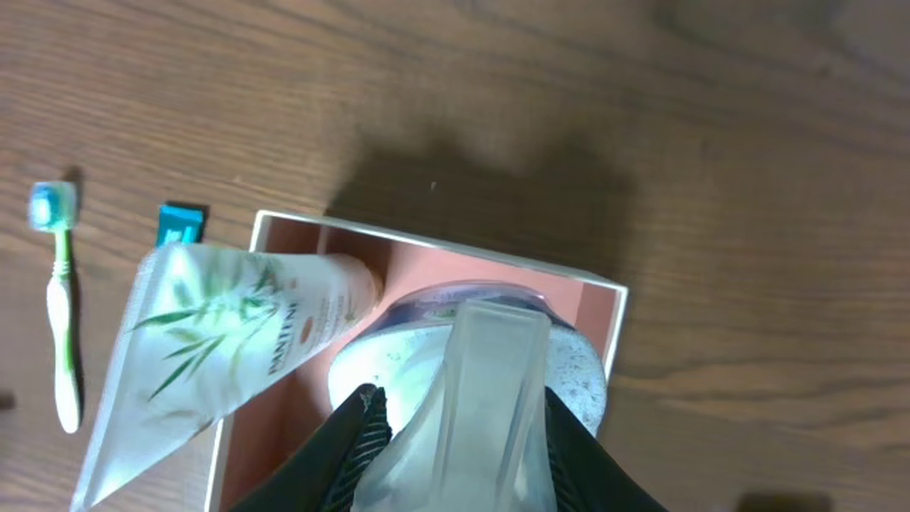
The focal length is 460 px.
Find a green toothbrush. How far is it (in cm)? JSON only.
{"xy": [51, 204], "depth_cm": 32.0}
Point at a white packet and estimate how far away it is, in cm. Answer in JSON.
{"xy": [235, 313], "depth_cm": 14.9}
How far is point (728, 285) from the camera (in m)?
0.31
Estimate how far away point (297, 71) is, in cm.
32.1
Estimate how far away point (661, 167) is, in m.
0.30
